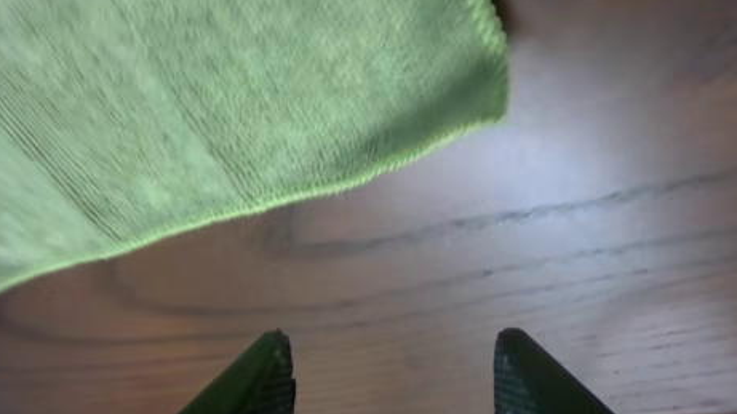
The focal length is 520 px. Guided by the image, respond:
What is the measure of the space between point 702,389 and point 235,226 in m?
0.166

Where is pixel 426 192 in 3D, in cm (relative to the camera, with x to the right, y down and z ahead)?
(1.7, -0.4, 15.0)

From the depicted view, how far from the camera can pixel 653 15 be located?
0.105 m

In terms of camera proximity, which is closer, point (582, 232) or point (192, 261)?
point (582, 232)

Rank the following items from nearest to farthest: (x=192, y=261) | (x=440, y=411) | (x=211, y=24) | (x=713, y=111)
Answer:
(x=713, y=111) < (x=211, y=24) < (x=192, y=261) < (x=440, y=411)

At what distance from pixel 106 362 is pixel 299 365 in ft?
0.372

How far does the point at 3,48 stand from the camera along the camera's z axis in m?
0.159

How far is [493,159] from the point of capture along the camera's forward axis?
0.450 ft

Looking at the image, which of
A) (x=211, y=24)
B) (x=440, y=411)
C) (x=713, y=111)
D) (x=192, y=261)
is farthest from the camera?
(x=440, y=411)

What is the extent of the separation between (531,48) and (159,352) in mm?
218

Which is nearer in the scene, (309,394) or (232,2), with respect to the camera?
(232,2)

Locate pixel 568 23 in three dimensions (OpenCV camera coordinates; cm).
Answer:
(4.4, -4.1, 11.1)

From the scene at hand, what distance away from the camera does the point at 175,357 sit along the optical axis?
9.84 inches

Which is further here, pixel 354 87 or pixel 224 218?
pixel 224 218

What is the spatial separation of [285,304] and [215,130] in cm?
7.7

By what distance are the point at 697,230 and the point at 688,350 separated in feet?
0.163

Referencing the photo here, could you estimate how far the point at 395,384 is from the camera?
21.6cm

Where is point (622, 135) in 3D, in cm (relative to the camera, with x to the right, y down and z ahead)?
(6.2, -1.8, 12.3)

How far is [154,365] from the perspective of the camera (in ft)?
0.853

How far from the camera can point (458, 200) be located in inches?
5.88

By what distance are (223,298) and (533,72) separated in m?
0.148

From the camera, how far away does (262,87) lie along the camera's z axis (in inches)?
5.60

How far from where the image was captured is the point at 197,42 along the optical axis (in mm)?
139
